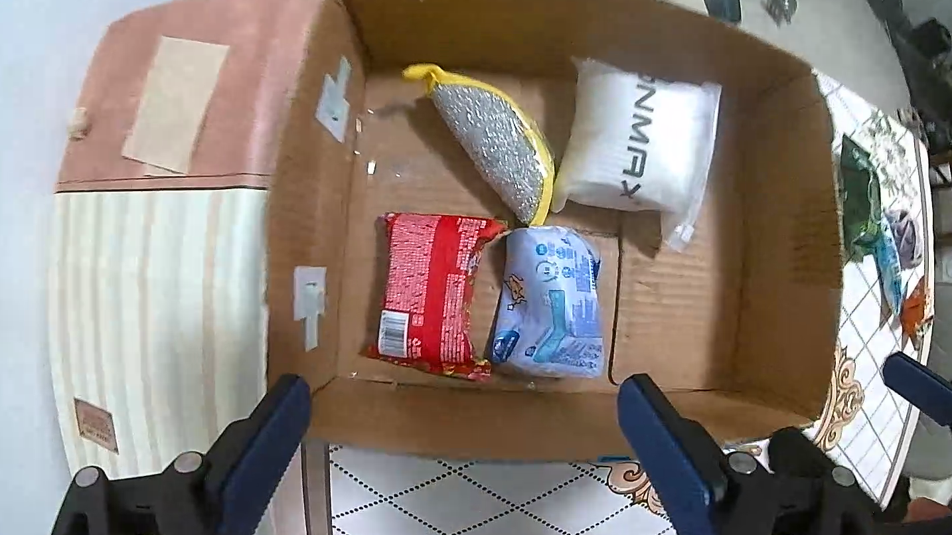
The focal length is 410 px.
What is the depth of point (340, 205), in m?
0.26
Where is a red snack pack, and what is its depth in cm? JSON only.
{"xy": [433, 296], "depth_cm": 23.7}
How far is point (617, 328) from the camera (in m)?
0.27
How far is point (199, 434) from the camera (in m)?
0.27
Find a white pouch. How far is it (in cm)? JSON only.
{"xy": [646, 143], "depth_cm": 22.3}
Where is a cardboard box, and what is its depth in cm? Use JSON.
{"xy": [785, 236], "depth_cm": 22.8}
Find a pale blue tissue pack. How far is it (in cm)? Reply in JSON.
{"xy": [550, 303], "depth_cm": 23.4}
